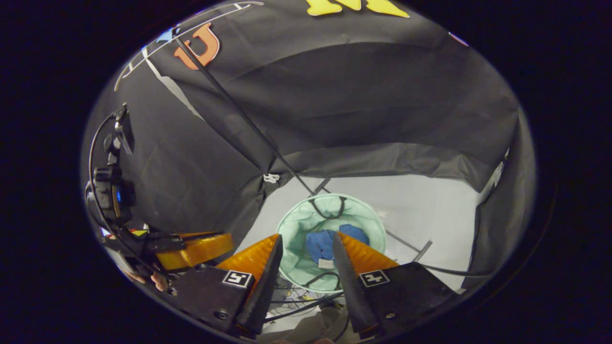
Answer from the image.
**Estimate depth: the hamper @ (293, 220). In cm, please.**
46.8 centimeters.

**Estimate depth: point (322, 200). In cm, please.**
42.2 centimeters.

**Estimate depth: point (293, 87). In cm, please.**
48.3 centimeters.

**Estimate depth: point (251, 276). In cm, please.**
7.0 centimeters.

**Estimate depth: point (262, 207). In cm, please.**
114.9 centimeters.

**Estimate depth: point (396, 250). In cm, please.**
55.8 centimeters.

